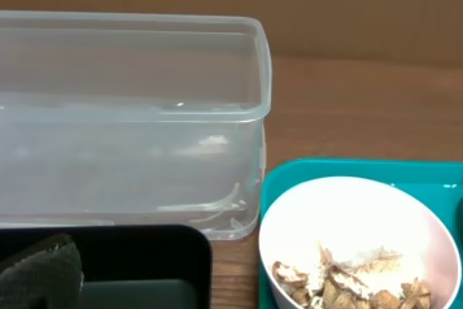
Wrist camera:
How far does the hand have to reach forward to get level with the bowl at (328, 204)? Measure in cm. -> roughly 17.3 cm
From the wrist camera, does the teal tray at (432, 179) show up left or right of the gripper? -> right
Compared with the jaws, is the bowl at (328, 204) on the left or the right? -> right
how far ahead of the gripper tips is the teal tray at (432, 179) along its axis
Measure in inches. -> roughly 9.6 in
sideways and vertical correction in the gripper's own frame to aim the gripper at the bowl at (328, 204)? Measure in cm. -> right: 3.3 cm and down: 12.4 cm
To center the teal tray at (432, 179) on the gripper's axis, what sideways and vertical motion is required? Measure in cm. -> right: 13.5 cm and down: 15.3 cm
